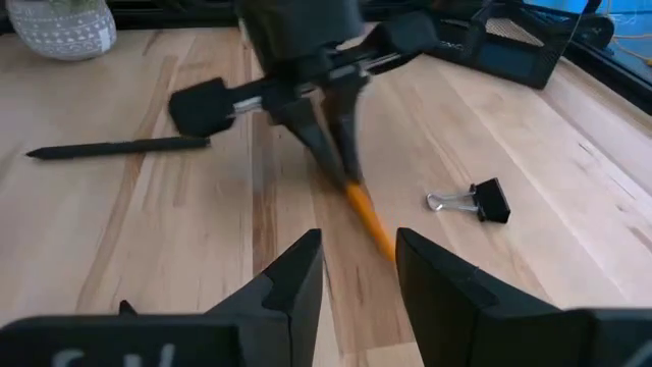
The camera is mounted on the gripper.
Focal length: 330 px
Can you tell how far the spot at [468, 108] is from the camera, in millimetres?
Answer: 338 mm
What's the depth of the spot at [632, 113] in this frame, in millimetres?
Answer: 342 mm
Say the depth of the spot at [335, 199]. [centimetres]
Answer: 24.5 cm
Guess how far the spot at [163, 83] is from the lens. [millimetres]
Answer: 352 mm
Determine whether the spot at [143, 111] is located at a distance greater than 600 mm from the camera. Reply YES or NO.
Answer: NO
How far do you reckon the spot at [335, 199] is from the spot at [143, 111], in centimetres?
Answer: 21.2 cm
